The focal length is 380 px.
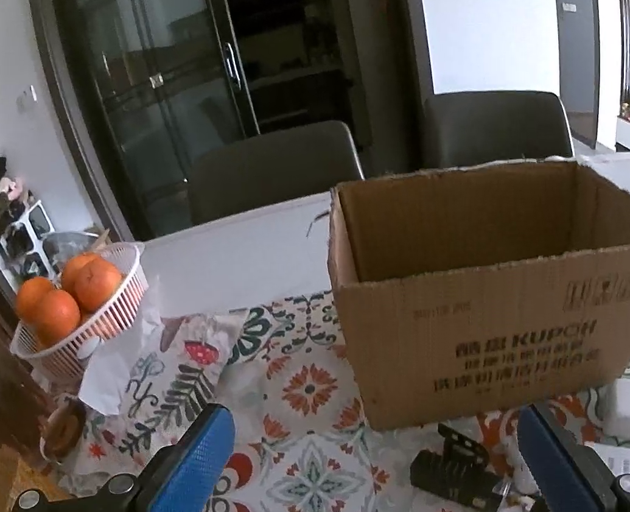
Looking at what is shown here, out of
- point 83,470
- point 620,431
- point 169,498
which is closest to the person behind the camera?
point 169,498

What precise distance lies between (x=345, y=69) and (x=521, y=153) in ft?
3.341

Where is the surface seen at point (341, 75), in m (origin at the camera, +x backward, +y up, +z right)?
(-1.547, 0.814, 0.092)

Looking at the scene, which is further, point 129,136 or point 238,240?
point 129,136

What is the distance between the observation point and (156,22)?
124.5cm

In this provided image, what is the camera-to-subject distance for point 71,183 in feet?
4.846

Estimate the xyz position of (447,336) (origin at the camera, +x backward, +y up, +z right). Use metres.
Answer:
(-0.211, -0.048, 0.079)

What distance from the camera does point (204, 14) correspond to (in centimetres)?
124.3

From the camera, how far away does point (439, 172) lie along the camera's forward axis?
29.8cm

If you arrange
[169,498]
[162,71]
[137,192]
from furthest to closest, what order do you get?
1. [137,192]
2. [162,71]
3. [169,498]

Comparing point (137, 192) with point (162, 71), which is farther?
point (137, 192)

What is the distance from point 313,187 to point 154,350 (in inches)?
18.78

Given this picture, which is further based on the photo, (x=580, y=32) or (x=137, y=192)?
(x=580, y=32)

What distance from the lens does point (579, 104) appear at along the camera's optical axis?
9.176 feet

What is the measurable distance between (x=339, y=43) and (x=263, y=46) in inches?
12.96

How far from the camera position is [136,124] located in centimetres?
148.5

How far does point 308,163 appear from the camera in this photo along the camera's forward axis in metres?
0.720

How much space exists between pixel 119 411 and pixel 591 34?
419.5cm

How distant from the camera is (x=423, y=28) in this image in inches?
46.72

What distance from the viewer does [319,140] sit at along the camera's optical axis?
71.3cm

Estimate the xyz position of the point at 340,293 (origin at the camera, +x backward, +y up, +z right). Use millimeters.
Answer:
(-199, -20, 14)

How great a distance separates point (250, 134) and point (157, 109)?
448mm

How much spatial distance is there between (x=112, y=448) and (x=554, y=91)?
182.3 cm
